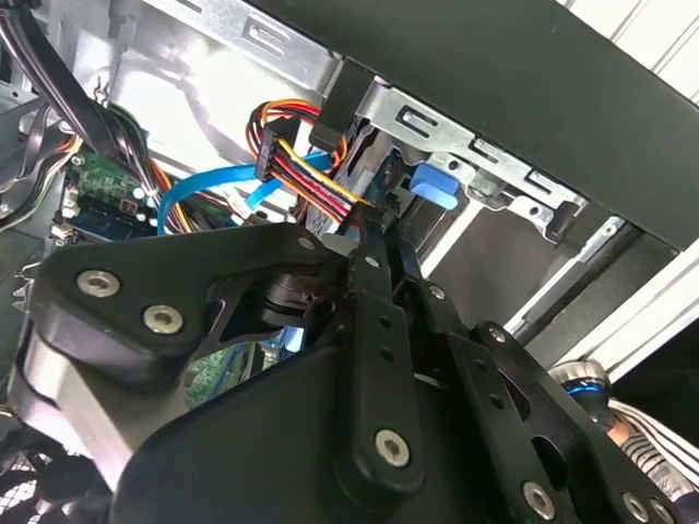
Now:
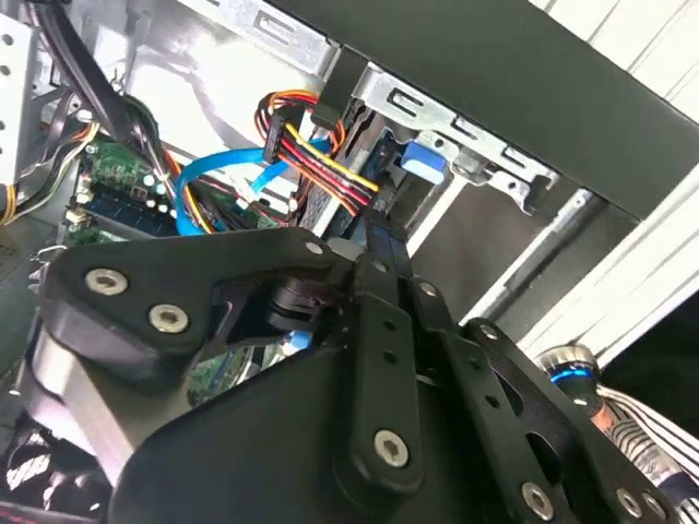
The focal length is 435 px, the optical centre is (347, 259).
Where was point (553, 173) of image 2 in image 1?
[581, 199]
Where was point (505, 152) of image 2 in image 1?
[528, 176]
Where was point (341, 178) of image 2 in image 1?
[341, 200]
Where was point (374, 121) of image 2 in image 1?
[379, 138]
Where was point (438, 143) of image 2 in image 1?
[452, 165]
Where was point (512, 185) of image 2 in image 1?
[534, 210]
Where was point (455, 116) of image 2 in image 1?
[474, 137]
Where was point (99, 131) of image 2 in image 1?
[85, 142]
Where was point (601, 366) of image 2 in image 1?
[612, 381]
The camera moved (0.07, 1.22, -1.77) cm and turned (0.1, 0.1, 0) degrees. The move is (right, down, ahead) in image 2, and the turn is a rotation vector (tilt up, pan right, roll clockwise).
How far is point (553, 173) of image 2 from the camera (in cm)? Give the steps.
In image 1: (581, 199)
Lens distortion: small
With the camera's turn undone = (581, 199) rotated by (-0.1, -0.1, 0) degrees = (580, 200)
Shift in x = 580 - 553 = 27 px
Pixels from centre = 580 - 347 = 233 px
Depth = (focal length × move right - pixels from centre × move ahead) / shift = (435 × 0.07 - 233 × (-1.77)) / 27 = (30.45 - (-412.41)) / 27 = 442.86 / 27 = 16.4 cm
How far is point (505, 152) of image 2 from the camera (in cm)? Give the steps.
In image 1: (528, 176)
Lens distortion: small
With the camera's turn undone = (528, 176) rotated by (-0.1, -0.1, 0) degrees = (527, 177)
Shift in y = 177 - 152 = 25 px
Pixels from centre = 177 - 259 = -82 px
Depth = (focal length × move down - pixels from centre × move ahead) / shift = (435 × 1.22 - (-82) × (-1.77)) / 25 = (530.7 - 145.14) / 25 = 385.56 / 25 = 15.4 cm
